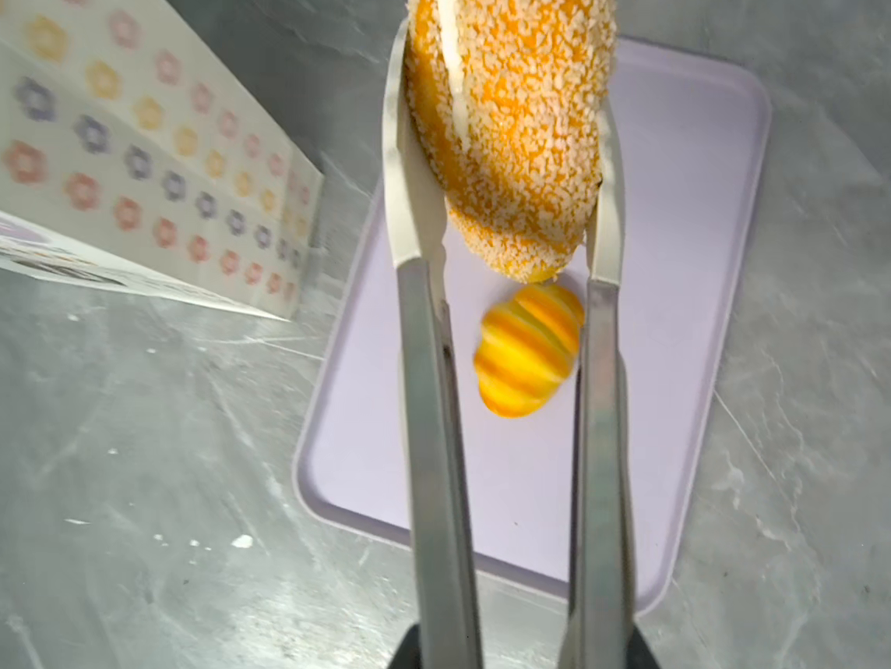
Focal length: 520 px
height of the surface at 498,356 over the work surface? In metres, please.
Its height is 0.043 m.
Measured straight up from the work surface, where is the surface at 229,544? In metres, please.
It's 0.000 m up.
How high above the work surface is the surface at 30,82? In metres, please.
Its height is 0.229 m.
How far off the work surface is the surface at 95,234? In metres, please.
It's 0.191 m up.
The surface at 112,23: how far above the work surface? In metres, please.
Its height is 0.207 m.
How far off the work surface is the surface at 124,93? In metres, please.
It's 0.194 m up.
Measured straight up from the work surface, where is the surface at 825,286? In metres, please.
It's 0.000 m up.
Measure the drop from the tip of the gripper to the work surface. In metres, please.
I'd estimate 0.280 m.
